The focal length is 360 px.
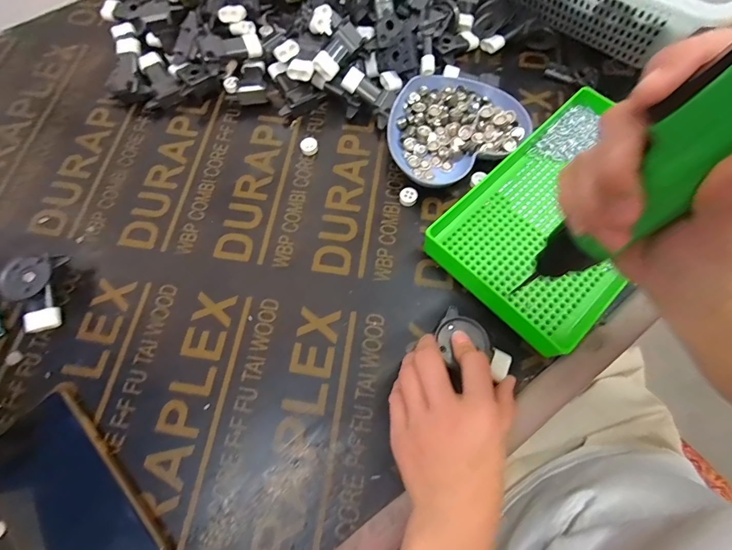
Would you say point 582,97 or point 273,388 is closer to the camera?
point 273,388

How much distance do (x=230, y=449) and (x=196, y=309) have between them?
4.94 inches

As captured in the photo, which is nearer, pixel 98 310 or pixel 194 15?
pixel 98 310

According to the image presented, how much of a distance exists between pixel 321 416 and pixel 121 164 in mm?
344

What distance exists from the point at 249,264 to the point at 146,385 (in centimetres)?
13.5

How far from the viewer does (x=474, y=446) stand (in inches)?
9.16

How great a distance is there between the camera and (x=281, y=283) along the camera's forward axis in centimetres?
34.4

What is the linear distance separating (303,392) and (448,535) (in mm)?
146

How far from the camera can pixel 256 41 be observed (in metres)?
0.417

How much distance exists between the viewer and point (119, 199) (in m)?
0.381

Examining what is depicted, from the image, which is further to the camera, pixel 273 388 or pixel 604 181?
pixel 273 388

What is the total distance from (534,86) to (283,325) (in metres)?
0.394

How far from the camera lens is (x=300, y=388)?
30.7 centimetres

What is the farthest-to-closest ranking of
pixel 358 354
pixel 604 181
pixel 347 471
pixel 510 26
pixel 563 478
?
pixel 510 26 > pixel 563 478 > pixel 358 354 > pixel 347 471 > pixel 604 181

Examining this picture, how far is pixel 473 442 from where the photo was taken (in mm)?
233

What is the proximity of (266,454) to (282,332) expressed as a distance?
0.098 meters

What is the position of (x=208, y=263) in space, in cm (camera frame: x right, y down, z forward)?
(-15.2, -1.1, 35.2)

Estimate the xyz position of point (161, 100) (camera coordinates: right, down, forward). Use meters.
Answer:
(-0.232, -0.198, 0.414)

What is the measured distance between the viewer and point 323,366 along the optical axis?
0.314 metres

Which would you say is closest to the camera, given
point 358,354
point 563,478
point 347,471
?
point 347,471

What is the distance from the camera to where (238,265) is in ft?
1.150

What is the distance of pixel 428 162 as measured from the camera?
0.385 meters

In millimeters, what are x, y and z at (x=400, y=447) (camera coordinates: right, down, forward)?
(24, 118, 250)
